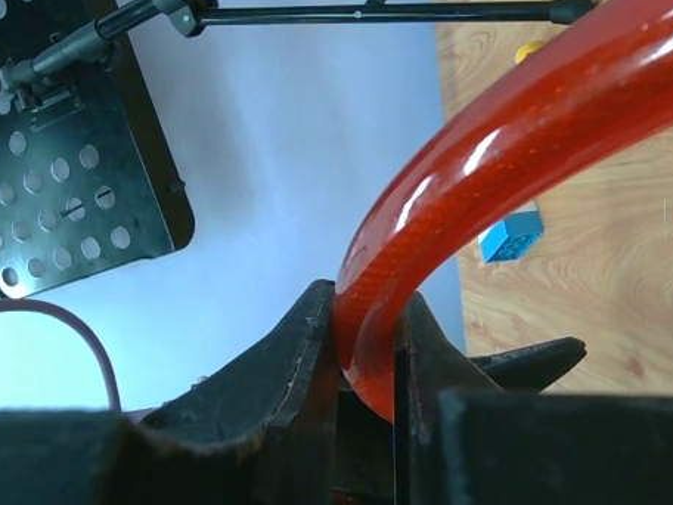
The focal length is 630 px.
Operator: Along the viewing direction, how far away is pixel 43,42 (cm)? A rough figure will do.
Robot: 63
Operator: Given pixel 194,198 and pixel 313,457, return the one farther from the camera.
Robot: pixel 194,198
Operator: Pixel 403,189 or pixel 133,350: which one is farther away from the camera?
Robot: pixel 133,350
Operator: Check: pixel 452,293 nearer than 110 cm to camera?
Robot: yep
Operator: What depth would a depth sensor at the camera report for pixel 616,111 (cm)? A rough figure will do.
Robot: 7
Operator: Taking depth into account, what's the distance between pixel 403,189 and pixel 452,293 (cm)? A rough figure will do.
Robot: 72
